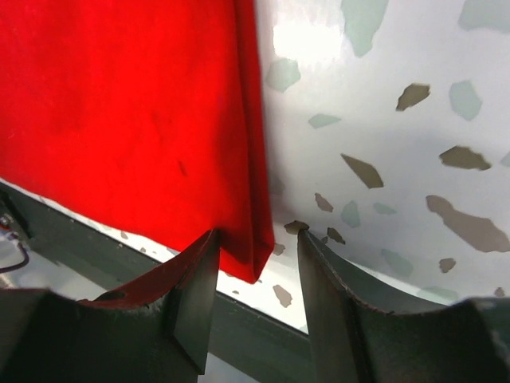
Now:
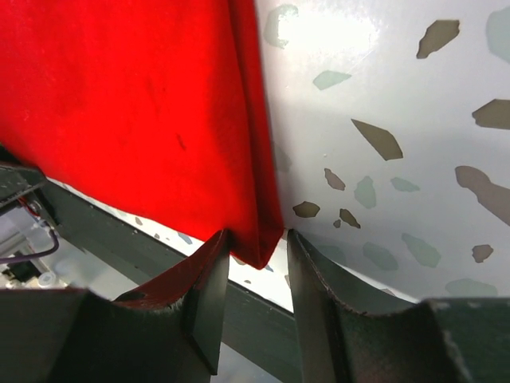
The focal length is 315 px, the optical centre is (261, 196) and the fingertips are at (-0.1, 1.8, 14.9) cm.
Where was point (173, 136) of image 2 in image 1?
[173, 163]
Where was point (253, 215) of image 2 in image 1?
[248, 228]
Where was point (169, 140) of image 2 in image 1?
[171, 166]
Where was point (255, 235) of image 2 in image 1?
[249, 245]
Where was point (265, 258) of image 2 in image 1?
[257, 270]
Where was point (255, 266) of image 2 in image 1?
[246, 276]
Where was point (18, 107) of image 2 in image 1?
[4, 124]
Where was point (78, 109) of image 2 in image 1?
[73, 131]
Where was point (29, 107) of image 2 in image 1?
[16, 125]
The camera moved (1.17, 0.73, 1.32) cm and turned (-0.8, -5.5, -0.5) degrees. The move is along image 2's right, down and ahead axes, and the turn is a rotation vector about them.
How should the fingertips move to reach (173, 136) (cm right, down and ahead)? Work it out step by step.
Match in image 1: (173, 163)
Lens distortion: small
Without the rotation = (173, 163) rotated by (0.8, 5.5, 0.5) degrees = (205, 159)
Shift in x = 205 - 173 = 32 px
Pixels from centre = 205 - 261 = -56 px
Depth = (focal length * move right - pixels from centre * move ahead) / shift = (315 * 1.17 - (-56) * 1.32) / 32 = (368.55 - (-73.92)) / 32 = 442.47 / 32 = 13.8 cm
Right of the camera = (x - centre x) * depth / focal length = (173 - 261) * 13.8 / 315 = -3.9 cm
Down from the camera = (y - centre y) * depth / focal length = (136 - 196) * 13.8 / 315 = -2.6 cm
From the fingertips = (right, down, depth) - fingertips = (-3.9, -2.6, 13.8) - (-0.1, 1.8, 14.9) = (-3.8, -4.4, -1.1) cm
Would closing now pinch that exact spot? no
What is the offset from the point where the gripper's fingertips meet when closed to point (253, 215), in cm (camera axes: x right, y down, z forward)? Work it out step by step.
Match in image 1: (248, 228)
Lens distortion: small
Without the rotation = (248, 228) rotated by (0.8, 5.5, 0.5) degrees = (278, 224)
Shift in x = 278 - 253 = 25 px
Pixels from centre = 278 - 261 = 17 px
Depth = (focal length * move right - pixels from centre * move ahead) / shift = (315 * 1.17 - 17 * 1.32) / 25 = (368.55 - 22.44) / 25 = 346.11 / 25 = 13.8 cm
Right of the camera = (x - centre x) * depth / focal length = (253 - 261) * 13.8 / 315 = -0.4 cm
Down from the camera = (y - centre y) * depth / focal length = (215 - 196) * 13.8 / 315 = 0.8 cm
From the fingertips = (right, down, depth) - fingertips = (-0.4, 0.8, 13.8) - (-0.1, 1.8, 14.9) = (-0.3, -1.0, -1.1) cm
Would closing now pinch that exact spot? maybe
